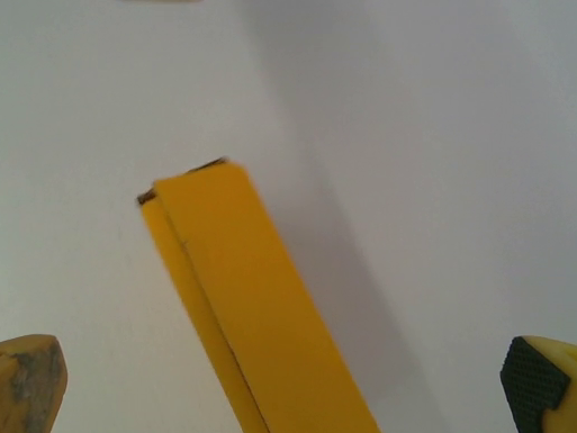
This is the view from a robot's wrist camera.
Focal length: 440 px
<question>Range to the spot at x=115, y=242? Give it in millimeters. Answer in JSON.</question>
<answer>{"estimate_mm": 269}</answer>
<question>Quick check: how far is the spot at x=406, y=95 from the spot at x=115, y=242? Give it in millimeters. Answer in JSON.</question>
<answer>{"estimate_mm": 236}</answer>
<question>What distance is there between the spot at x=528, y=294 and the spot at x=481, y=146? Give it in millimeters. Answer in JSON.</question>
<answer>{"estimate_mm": 113}</answer>
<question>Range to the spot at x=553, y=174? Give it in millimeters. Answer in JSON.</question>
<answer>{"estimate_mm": 346}</answer>
